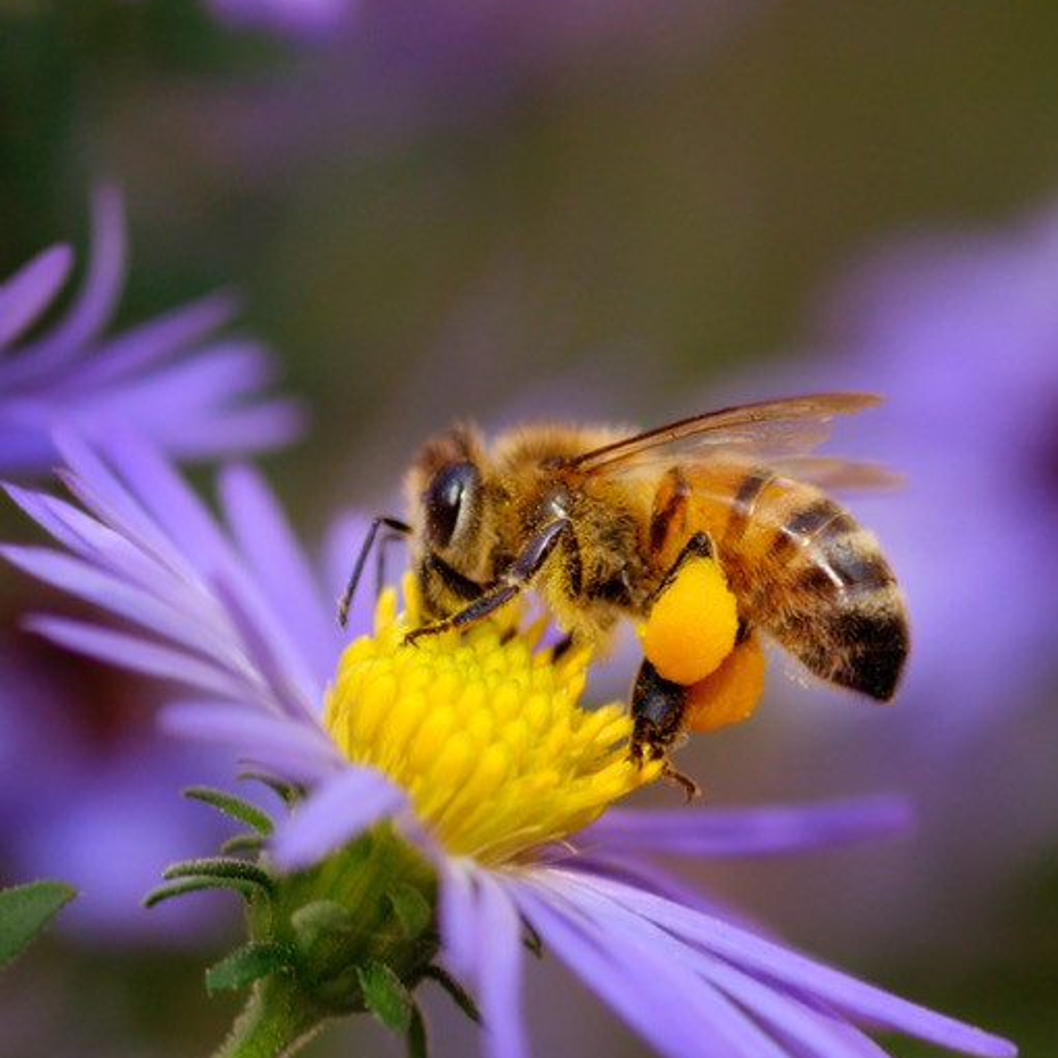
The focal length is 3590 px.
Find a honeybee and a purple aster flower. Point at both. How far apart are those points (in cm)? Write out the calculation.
Honeybee: at (664, 540), depth ≈ 10.4 cm
Purple aster flower: at (474, 793), depth ≈ 8.9 cm
Difference in the image plane ≈ 0.9 cm
Depth difference = 10.4 - 8.9 = 1.5 cm
Straight-line distance = √(difference in the image plane² + depth difference²) = √(0.9² + 1.5²) = 1.7 cm
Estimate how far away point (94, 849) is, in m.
0.13
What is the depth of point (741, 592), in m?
0.10
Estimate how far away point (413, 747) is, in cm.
9.0
